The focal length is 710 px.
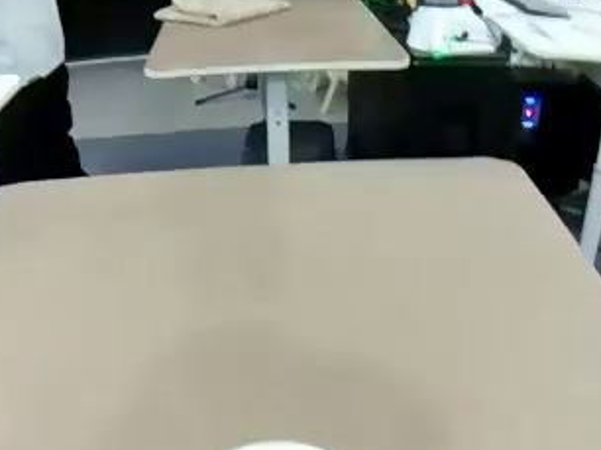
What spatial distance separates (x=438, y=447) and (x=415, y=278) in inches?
7.36

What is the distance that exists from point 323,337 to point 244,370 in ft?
0.217

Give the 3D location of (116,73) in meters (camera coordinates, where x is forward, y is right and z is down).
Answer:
(4.366, -1.146, -0.982)

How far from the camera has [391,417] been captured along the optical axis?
0.436 meters

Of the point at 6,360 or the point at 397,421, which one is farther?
the point at 6,360

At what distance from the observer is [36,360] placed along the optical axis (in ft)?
1.606

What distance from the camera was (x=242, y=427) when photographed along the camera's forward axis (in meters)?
0.429

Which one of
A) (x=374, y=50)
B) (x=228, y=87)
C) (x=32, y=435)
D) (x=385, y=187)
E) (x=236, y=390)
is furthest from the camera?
(x=228, y=87)

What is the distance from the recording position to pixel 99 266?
0.604 m

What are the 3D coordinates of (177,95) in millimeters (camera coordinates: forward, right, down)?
(3909, -673, -735)

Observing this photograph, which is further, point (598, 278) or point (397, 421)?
point (598, 278)

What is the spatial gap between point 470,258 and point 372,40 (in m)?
1.248

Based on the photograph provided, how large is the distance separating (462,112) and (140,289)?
1.407m

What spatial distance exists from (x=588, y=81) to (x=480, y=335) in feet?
7.598

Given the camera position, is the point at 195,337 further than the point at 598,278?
No

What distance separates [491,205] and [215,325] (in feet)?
1.032

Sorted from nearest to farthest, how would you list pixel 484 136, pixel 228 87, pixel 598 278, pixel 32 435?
pixel 32 435 → pixel 598 278 → pixel 484 136 → pixel 228 87

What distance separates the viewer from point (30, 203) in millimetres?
726

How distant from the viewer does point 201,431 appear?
1.398ft

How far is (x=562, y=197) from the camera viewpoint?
100.77 inches

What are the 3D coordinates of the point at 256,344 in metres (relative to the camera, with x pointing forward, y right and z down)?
(0.503, -0.031, 0.085)

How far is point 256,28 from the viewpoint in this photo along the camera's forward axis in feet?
6.082

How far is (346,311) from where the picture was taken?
0.538 m
